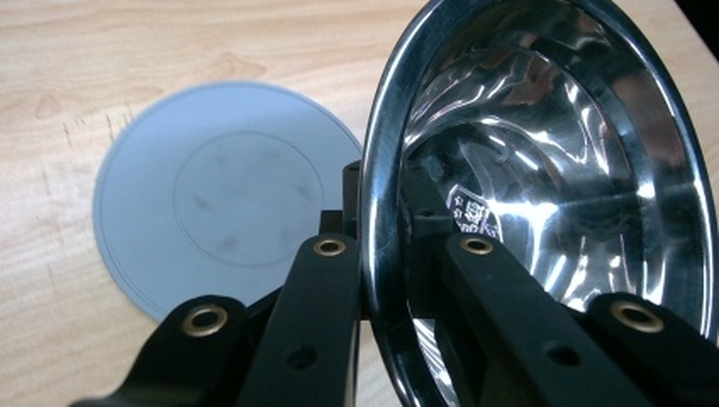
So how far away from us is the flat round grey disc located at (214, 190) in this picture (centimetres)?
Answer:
Around 21.0cm.
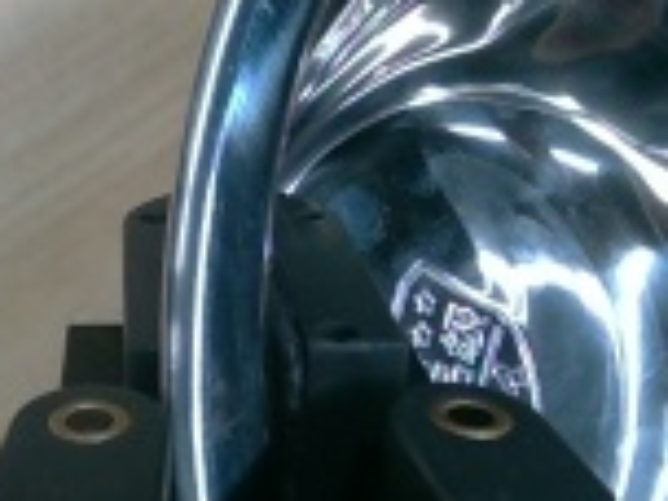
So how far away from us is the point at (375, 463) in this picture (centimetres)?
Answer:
Around 8.3cm.
